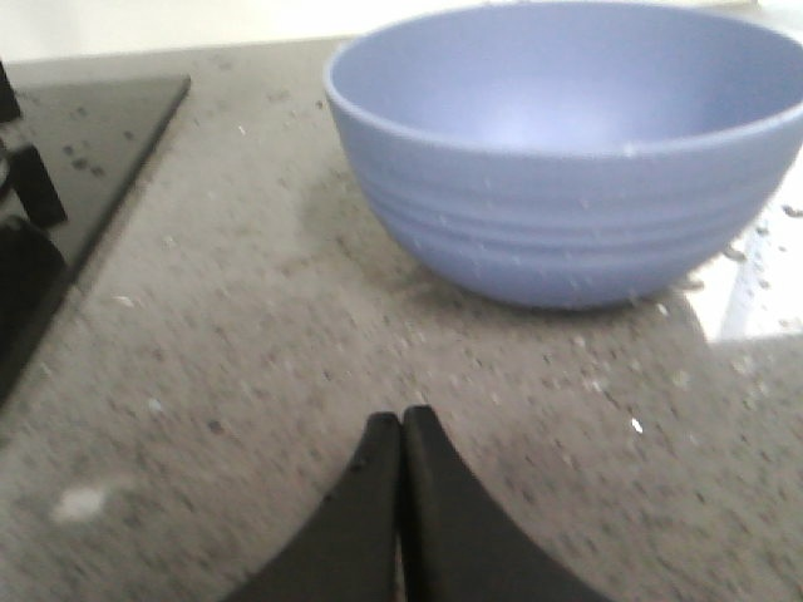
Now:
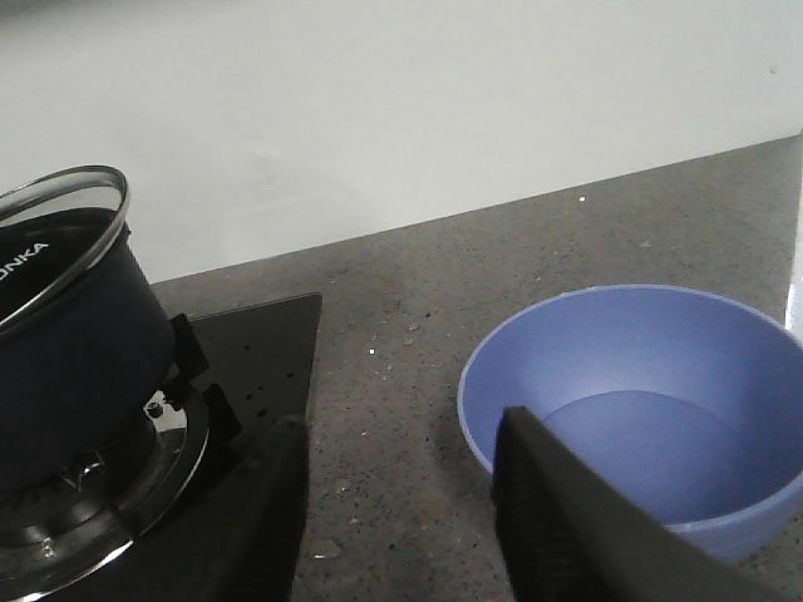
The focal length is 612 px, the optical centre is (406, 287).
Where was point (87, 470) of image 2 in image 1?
out of view
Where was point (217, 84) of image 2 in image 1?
out of view
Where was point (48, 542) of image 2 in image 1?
out of view
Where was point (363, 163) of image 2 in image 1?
out of view
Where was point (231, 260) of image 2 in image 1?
[86, 44]
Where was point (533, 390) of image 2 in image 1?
hidden
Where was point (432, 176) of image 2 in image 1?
out of view
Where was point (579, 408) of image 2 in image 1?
hidden
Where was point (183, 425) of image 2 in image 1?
out of view
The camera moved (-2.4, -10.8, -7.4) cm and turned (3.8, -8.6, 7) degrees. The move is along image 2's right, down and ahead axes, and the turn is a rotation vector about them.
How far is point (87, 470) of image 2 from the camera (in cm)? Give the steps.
Same point in image 1: out of view, so can't triangulate
Depth by eye ≈ 30.5 cm
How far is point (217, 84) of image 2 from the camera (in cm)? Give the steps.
Same point in image 1: out of view, so can't triangulate
Depth by eye ≈ 54.1 cm
